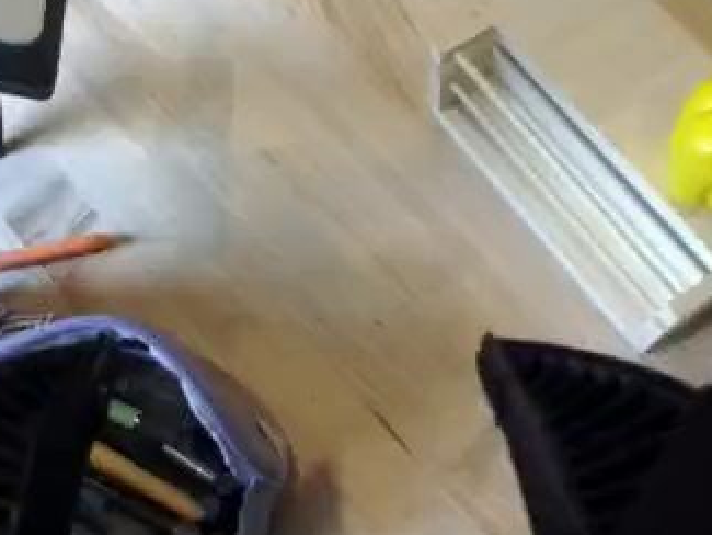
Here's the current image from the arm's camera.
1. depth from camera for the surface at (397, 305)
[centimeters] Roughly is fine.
44 centimeters
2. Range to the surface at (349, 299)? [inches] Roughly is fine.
18 inches
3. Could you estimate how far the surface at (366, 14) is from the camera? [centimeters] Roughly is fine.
51 centimeters
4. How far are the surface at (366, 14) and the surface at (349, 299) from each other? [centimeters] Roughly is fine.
19 centimeters
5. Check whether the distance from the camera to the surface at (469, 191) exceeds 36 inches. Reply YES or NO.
NO
